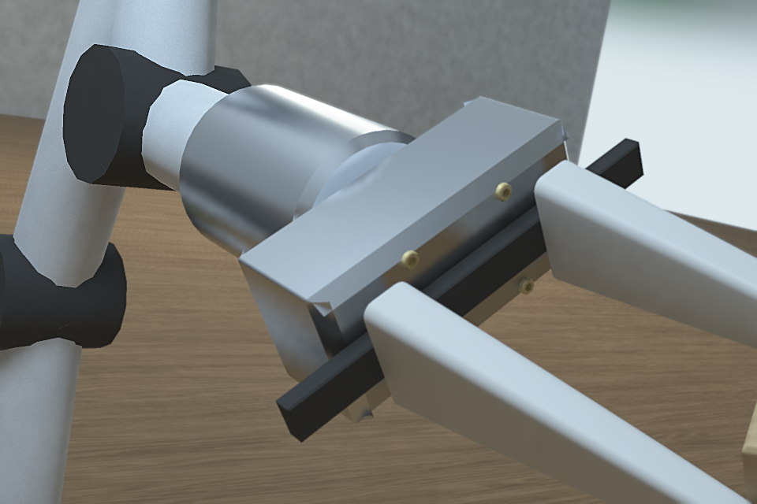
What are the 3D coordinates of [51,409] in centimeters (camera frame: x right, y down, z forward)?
(-15.2, 7.3, 48.3)

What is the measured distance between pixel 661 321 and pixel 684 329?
51 millimetres

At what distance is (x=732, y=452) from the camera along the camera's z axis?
1.078 m

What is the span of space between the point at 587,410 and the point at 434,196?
8.1 cm

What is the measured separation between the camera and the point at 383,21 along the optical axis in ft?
16.331

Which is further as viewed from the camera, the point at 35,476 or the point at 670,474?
the point at 35,476

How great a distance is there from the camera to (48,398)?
1.578 feet

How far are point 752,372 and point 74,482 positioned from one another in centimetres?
110.7

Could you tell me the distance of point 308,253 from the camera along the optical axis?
269 mm

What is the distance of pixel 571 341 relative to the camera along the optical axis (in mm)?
1513

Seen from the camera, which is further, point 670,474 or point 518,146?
point 518,146

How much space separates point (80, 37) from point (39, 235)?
3.60 inches

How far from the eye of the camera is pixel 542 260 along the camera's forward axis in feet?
0.974

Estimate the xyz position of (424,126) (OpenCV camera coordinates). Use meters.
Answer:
(0.234, -0.638, 5.262)

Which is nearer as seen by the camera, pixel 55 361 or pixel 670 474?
pixel 670 474

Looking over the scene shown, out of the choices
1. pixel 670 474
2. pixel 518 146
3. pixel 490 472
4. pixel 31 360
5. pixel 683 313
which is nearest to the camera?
pixel 670 474

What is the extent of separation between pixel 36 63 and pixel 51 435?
151.93 inches

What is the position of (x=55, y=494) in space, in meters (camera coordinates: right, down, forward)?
(-0.155, 0.116, 0.498)

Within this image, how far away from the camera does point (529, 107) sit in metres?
5.659

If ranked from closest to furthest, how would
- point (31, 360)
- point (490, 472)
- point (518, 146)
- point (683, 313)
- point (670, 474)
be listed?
point (670, 474) → point (683, 313) → point (518, 146) → point (31, 360) → point (490, 472)

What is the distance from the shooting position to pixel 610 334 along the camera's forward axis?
162.4 cm

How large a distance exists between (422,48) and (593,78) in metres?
1.257

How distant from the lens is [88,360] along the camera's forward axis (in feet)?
3.299
